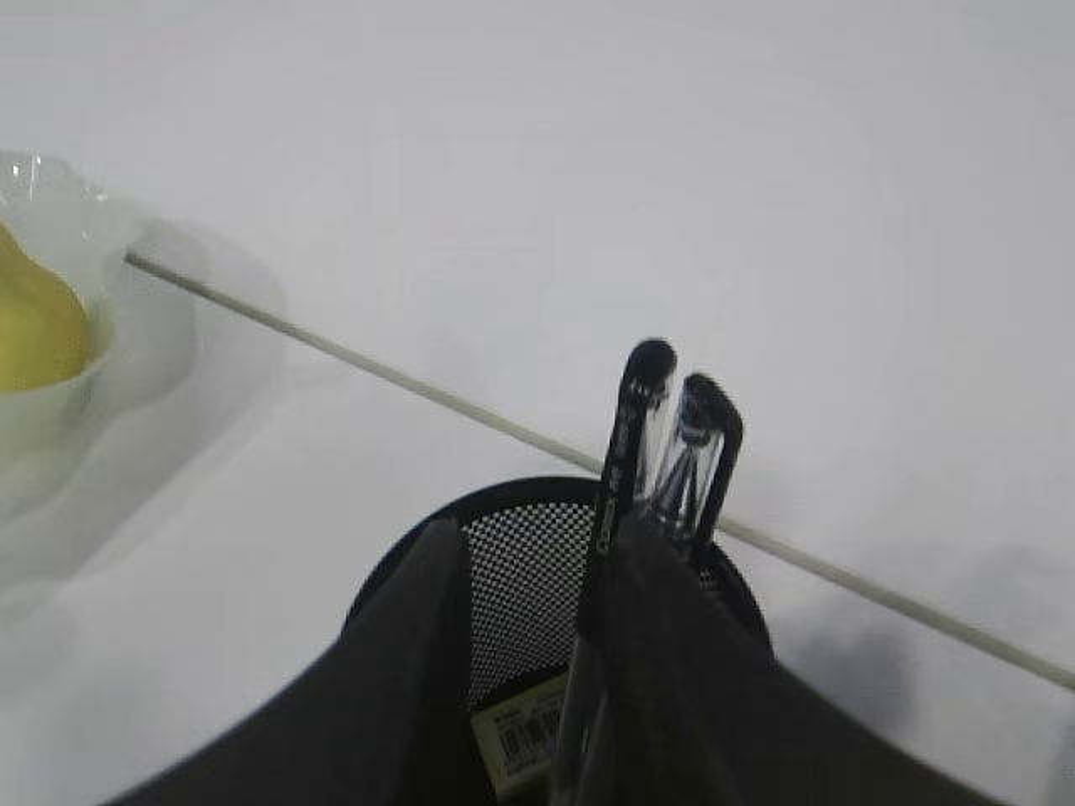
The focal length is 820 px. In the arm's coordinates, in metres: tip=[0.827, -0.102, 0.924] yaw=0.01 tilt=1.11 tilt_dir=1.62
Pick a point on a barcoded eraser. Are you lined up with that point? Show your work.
Barcoded eraser: at (528, 732)
Going straight down, the gripper lands at: (561, 742)
Offset right in the image: about -0.008 m
Offset up in the image: about 0.002 m
Image right, in the arm's axes = (cos(yaw), sin(yaw)) = (cos(0.01), sin(0.01)) = (1.000, 0.010)
Image up, in the arm's axes = (-sin(yaw), cos(yaw)) = (-0.010, 1.000)
Move = offset right * image right + offset up * image up = -0.008 * (1.000, 0.010) + 0.002 * (-0.010, 1.000) = (-0.008, 0.002) m
Goal = tip + move = (0.827, -0.102) + (-0.008, 0.002) = (0.819, -0.100) m
Length of the move = sqrt((-0.008)^2 + 0.002^2) = 0.008 m
Lined up (within 0.02 m)? 0.008 < 0.02, so yes
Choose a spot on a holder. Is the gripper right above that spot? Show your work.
Holder: at (504, 491)
Going straight down, the gripper lands at: (561, 742)
Offset right in the image: about -0.009 m
Offset up in the image: about 0.036 m
Image right, in the arm's axes = (cos(yaw), sin(yaw)) = (cos(0.01), sin(0.01)) = (1.000, 0.010)
Image up, in the arm's axes = (-sin(yaw), cos(yaw)) = (-0.010, 1.000)
Move = offset right * image right + offset up * image up = -0.009 * (1.000, 0.010) + 0.036 * (-0.010, 1.000) = (-0.009, 0.036) m
Goal = tip + move = (0.827, -0.102) + (-0.009, 0.036) = (0.818, -0.066) m
Length of the move = sqrt((-0.009)^2 + 0.036^2) = 0.037 m
Lined up (within 0.02 m)? 0.037 >= 0.02, so no
